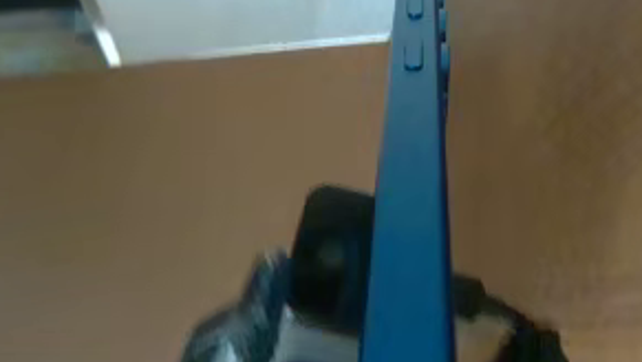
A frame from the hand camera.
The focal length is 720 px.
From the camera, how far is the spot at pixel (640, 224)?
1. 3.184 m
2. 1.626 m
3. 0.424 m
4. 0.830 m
3
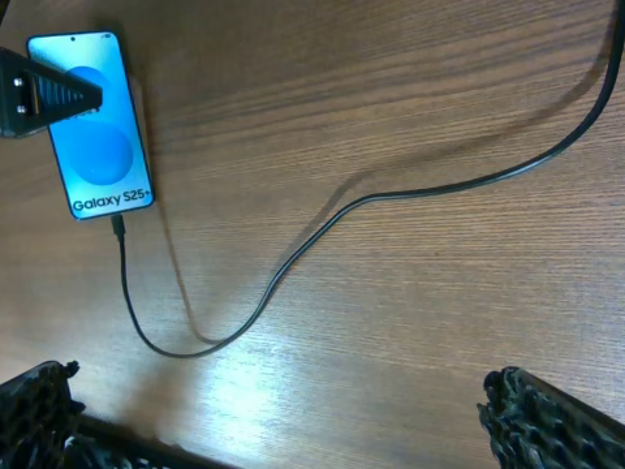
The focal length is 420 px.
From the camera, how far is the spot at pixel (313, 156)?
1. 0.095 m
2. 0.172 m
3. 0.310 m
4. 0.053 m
3
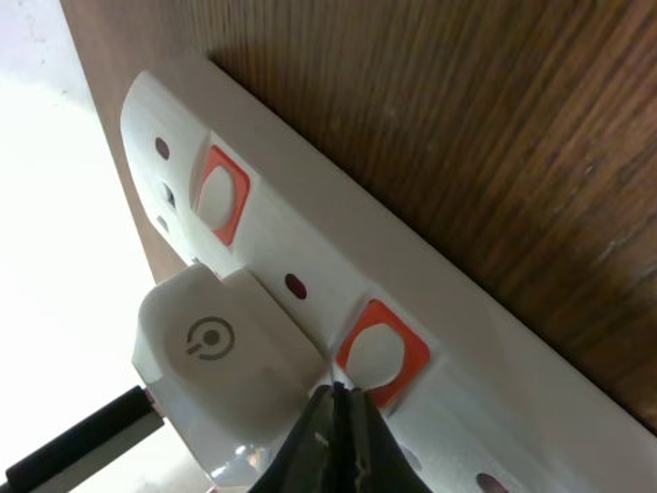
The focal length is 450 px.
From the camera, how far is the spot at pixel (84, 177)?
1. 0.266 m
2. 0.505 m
1
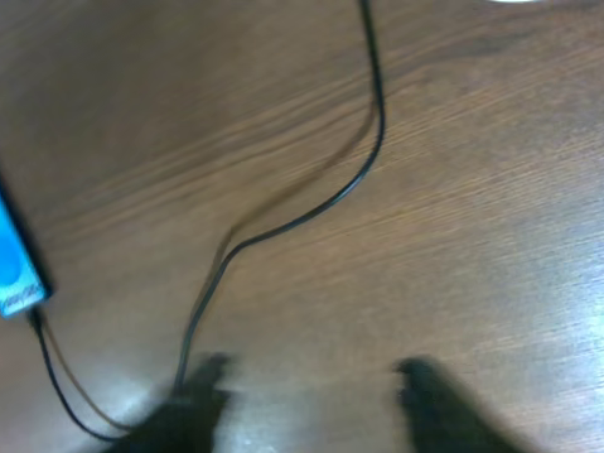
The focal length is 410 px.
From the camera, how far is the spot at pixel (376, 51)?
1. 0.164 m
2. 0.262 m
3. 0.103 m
2
